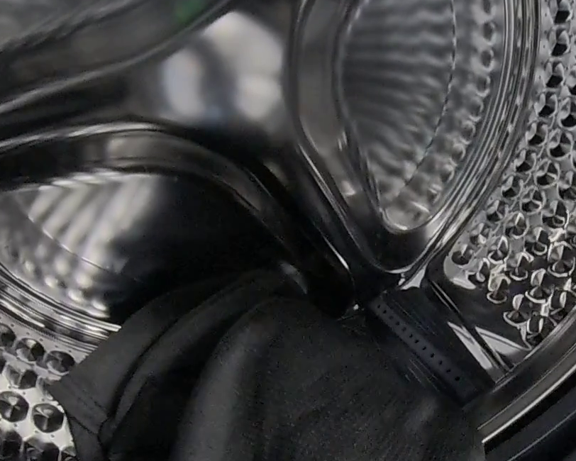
> What distance separates pixel column 535, row 22 from the camera? [mm]
about 259 millimetres
> Check the photo: how much farther is pixel column 525, row 176 than pixel column 140, row 142? [mm]
about 40 millimetres
> How far is it from pixel column 525, row 176 over to the drum located at column 557, row 71? [mm]
about 98 millimetres
> Checking: how far is the drum located at column 557, row 71 from my camera right now? [mm]
about 255 millimetres
> what depth is pixel column 98, row 201 at
[mm]
about 273 millimetres
> Roughly how far is pixel column 140, row 142 from pixel column 213, row 223 in the actual scene? [mm]
about 80 millimetres
